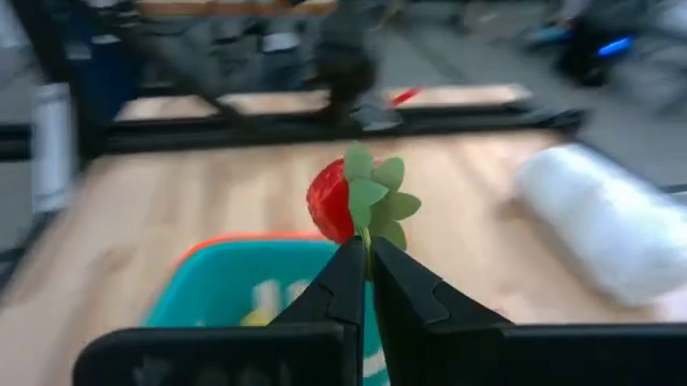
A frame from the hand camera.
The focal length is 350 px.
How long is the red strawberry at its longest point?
~2.8 centimeters
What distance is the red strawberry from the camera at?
~12.8 centimeters
